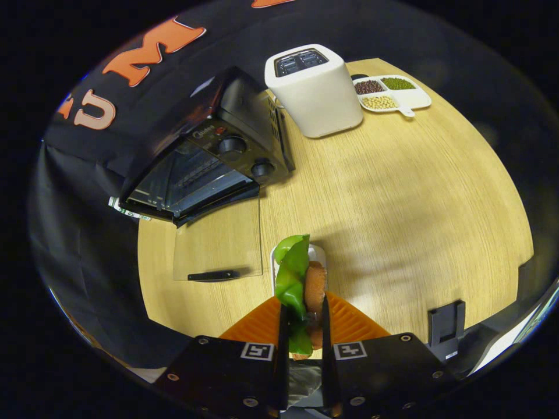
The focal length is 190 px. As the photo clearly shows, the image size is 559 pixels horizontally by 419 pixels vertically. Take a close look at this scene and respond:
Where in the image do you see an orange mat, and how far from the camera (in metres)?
[351, 325], 0.081 metres

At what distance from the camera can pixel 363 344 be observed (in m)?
0.057

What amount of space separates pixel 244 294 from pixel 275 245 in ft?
0.445

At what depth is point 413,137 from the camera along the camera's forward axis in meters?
0.236

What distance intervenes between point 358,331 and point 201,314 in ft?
1.473

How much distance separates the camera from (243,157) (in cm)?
26.2

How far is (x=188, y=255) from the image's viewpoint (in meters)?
0.436

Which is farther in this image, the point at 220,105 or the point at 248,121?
the point at 248,121

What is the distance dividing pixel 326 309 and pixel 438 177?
0.262 metres

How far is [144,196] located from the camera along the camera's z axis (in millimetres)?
359

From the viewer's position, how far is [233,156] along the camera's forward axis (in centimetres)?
24.8

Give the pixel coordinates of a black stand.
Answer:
[446, 327]

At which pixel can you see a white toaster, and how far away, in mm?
(315, 89), 213 mm

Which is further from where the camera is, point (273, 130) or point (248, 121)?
point (273, 130)

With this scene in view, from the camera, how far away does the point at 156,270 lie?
0.532m

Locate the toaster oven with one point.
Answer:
[209,157]

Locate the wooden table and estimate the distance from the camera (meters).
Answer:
[401, 192], 0.233 meters

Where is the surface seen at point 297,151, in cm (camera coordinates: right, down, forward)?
(3.2, -12.5, 34.1)

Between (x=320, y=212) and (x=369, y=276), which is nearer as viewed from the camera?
(x=369, y=276)

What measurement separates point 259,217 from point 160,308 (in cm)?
58.5

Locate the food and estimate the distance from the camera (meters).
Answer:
(301, 285), 0.121 meters

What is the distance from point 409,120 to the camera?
24.4 centimetres

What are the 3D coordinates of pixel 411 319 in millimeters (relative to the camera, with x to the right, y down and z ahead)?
(184, 181, 177)
